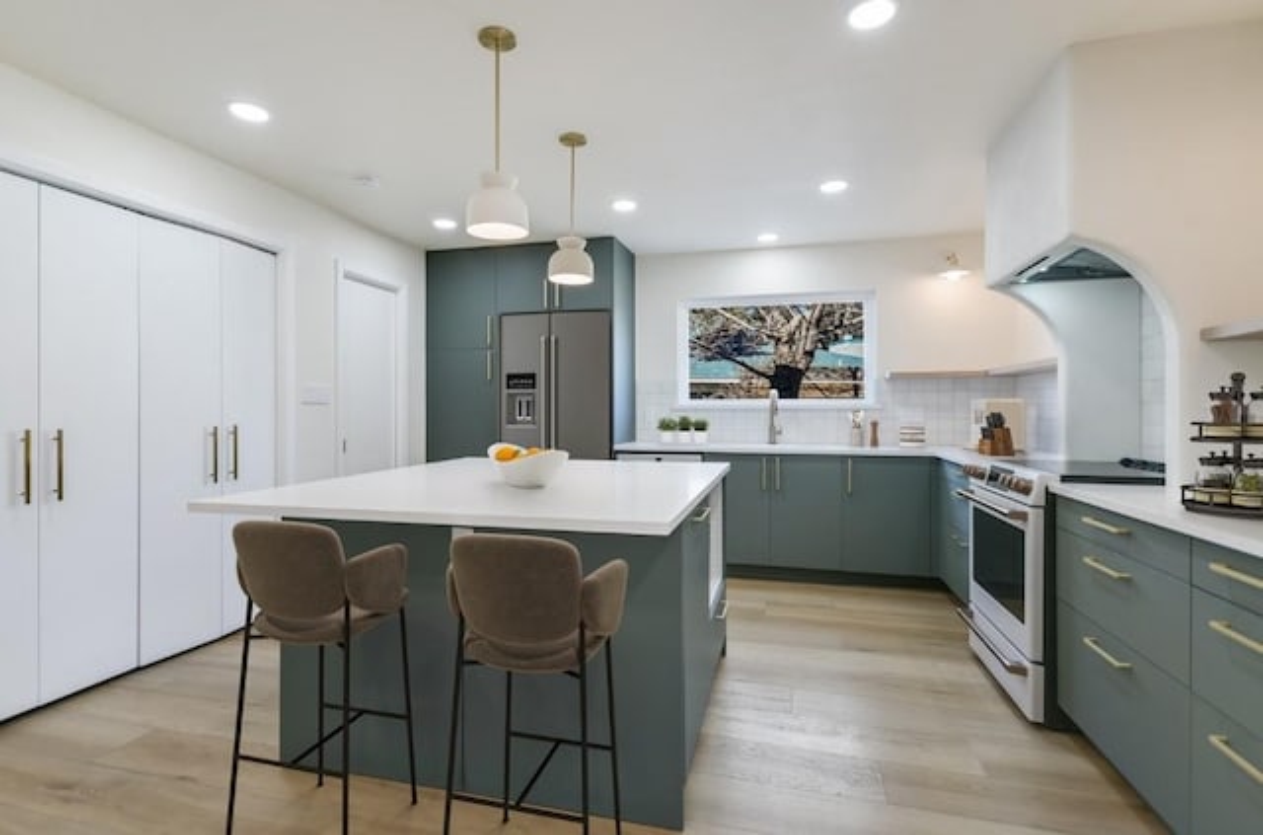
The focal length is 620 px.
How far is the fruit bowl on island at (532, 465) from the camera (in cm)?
217.8
